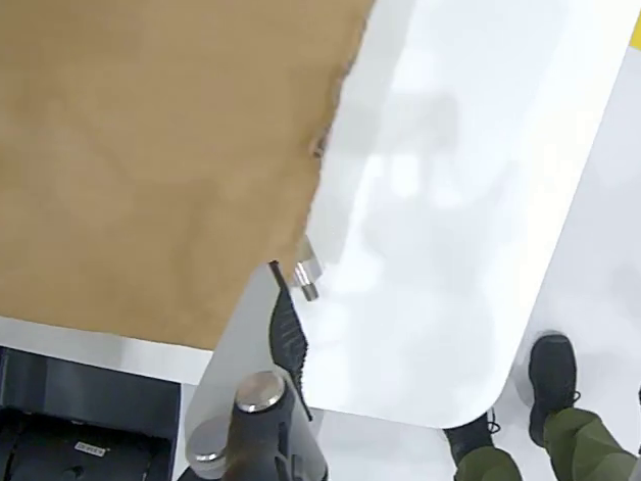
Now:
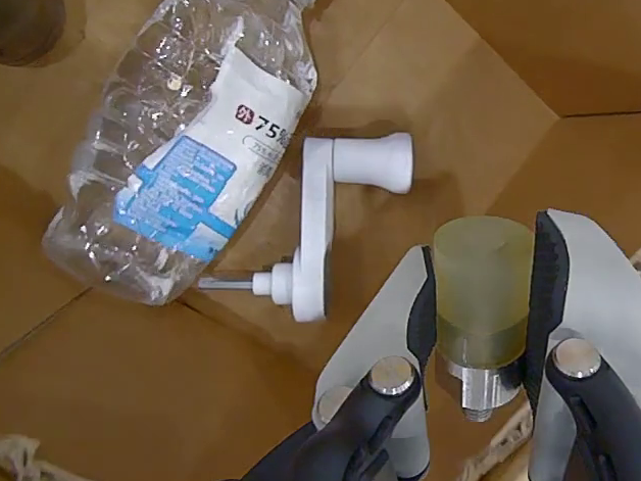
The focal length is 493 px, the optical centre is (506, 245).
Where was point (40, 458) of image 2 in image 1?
out of view
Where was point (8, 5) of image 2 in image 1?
out of view
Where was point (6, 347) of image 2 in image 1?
out of view
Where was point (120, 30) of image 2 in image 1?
out of view
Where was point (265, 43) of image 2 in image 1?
out of view
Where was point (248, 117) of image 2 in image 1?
out of view
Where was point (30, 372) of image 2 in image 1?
out of view
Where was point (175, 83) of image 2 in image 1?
out of view
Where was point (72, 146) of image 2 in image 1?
out of view
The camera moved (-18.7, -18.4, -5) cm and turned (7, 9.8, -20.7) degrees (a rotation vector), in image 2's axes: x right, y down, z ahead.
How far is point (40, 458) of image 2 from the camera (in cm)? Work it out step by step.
Match in image 1: out of view, so can't triangulate
Depth ≈ 13.8 cm
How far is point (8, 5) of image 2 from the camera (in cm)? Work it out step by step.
Match in image 1: out of view, so can't triangulate
Depth ≈ 17.0 cm
